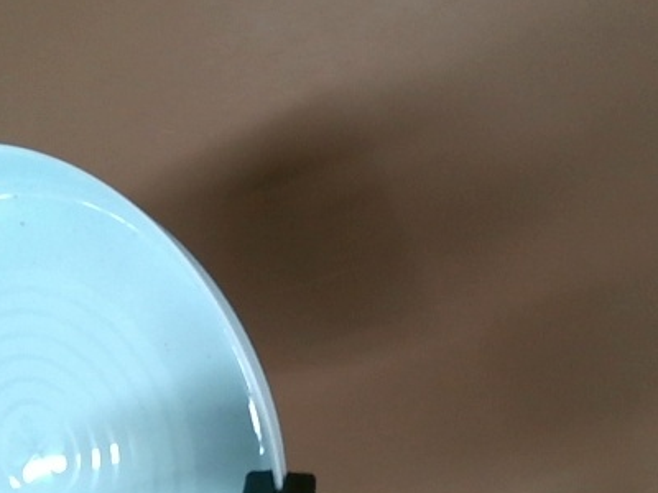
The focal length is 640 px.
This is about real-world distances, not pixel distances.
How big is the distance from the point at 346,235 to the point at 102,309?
34.4 centimetres

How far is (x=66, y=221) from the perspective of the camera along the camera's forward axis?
178 millimetres

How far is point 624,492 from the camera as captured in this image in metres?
0.559

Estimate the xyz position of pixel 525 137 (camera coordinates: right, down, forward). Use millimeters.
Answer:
(146, -81, 478)

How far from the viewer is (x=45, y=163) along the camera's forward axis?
16.8 centimetres

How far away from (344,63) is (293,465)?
0.362 m

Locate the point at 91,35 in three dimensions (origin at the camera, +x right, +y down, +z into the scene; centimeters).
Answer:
(-18.0, -16.0, 48.9)

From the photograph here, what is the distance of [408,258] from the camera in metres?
0.516

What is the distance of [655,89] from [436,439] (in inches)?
13.12

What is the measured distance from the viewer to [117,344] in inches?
7.17

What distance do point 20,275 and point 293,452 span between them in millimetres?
443

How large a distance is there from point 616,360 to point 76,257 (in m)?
0.471

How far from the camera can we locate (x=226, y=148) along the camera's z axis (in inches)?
19.88

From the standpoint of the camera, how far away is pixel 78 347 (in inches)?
7.31

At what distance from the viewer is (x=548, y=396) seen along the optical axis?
53.9cm

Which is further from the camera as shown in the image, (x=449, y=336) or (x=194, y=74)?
(x=449, y=336)

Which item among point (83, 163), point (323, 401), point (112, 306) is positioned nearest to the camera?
point (112, 306)

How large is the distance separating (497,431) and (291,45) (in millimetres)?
366

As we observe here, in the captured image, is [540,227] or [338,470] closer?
[540,227]

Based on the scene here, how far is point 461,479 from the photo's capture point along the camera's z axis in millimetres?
573

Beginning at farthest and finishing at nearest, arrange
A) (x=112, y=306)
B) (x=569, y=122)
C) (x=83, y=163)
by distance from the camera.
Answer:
(x=83, y=163)
(x=569, y=122)
(x=112, y=306)

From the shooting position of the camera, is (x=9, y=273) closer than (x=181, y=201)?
Yes

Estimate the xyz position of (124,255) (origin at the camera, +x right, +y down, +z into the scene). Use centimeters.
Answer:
(-5.7, 0.3, 17.6)
